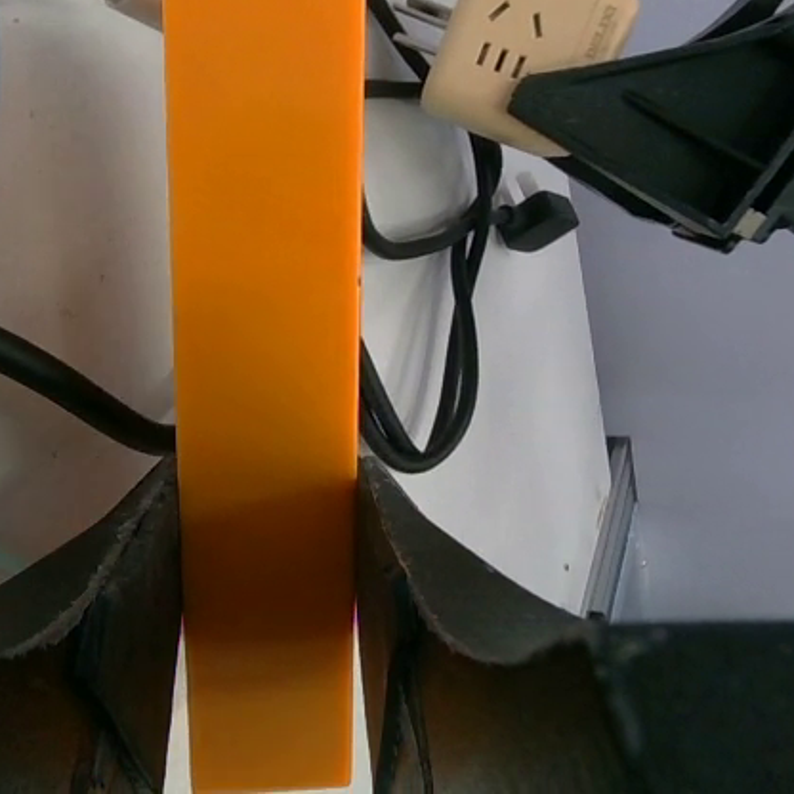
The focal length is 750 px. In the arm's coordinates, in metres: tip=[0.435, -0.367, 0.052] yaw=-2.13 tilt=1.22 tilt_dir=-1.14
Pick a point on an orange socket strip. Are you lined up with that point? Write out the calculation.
Orange socket strip: at (262, 0)
Going straight down, the gripper lands at: (119, 453)
Gap right in the image ≈ -0.037 m (measured parallel to the ground, though from here the point appears right of the landing spot)
Gap up in the image ≈ 0.072 m
Image right, in the arm's axes = (cos(yaw), sin(yaw)) = (cos(-2.13), sin(-2.13)) = (-0.531, -0.848)
Image up, in the arm's axes = (-sin(yaw), cos(yaw)) = (0.848, -0.531)
Move = gap right × image right + gap up × image up = -0.037 × (-0.531, -0.848) + 0.072 × (0.848, -0.531) = (0.081, -0.007) m
Target = tip + move = (0.435, -0.367) + (0.081, -0.007) = (0.516, -0.374) m
Length of the move = √(0.081² + (-0.007)²) = 0.081 m
Lined up (within 0.02 m)? 0.081 ≥ 0.02, so no
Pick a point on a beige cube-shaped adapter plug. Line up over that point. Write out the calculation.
Beige cube-shaped adapter plug: at (529, 16)
Going straight down, the gripper lands at: (119, 453)
Gap right in the image ≈ 0.111 m
Gap up in the image ≈ 0.136 m
Image right, in the arm's axes = (cos(yaw), sin(yaw)) = (cos(-2.13), sin(-2.13)) = (-0.531, -0.848)
Image up, in the arm's axes = (-sin(yaw), cos(yaw)) = (0.848, -0.531)
Move = gap right × image right + gap up × image up = 0.111 × (-0.531, -0.848) + 0.136 × (0.848, -0.531) = (0.056, -0.166) m
Target = tip + move = (0.435, -0.367) + (0.056, -0.166) = (0.491, -0.533) m
Length of the move = √(0.056² + (-0.166)²) = 0.175 m
Lined up before moving (within 0.02 m)? 0.175 ≥ 0.02, so no
